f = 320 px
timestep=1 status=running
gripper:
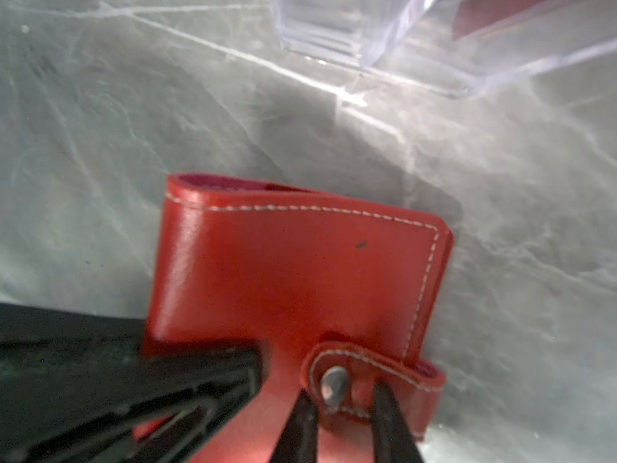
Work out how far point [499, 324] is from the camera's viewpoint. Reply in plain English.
Roughly 93 mm.
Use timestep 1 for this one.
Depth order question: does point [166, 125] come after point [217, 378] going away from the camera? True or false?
true
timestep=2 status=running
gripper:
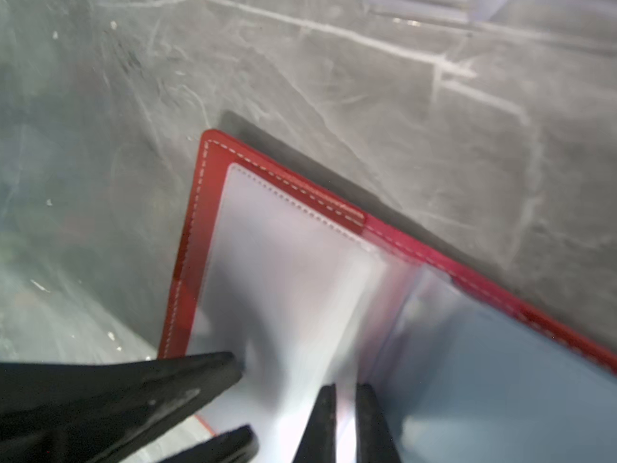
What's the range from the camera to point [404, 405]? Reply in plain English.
91 mm, roughly.
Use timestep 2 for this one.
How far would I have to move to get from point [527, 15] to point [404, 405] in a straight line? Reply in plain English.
96 mm
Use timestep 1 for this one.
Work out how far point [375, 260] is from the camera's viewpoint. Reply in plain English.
I'd say 85 mm.
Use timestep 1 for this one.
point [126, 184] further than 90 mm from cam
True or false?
true
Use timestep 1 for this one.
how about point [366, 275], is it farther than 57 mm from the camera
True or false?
true
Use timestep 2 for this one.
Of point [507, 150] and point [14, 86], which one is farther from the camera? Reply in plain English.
point [14, 86]
